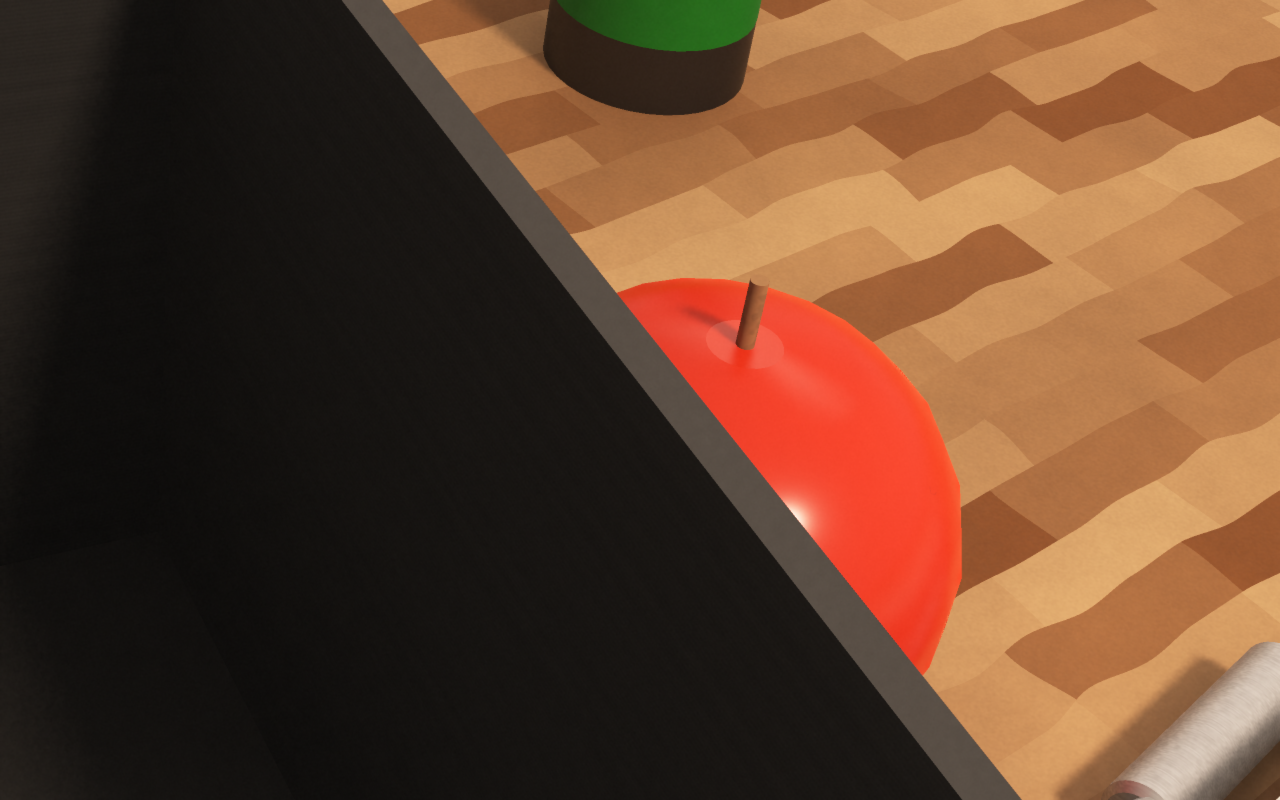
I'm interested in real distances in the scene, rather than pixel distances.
distance between point [651, 548] and point [600, 252] - 227 millimeters
measured depth of point [153, 344] - 316 millimeters
depth of point [531, 380] - 211 millimeters
shallower of point [291, 685] and point [600, 252] - point [291, 685]
distance camera to point [651, 548] - 196 millimeters
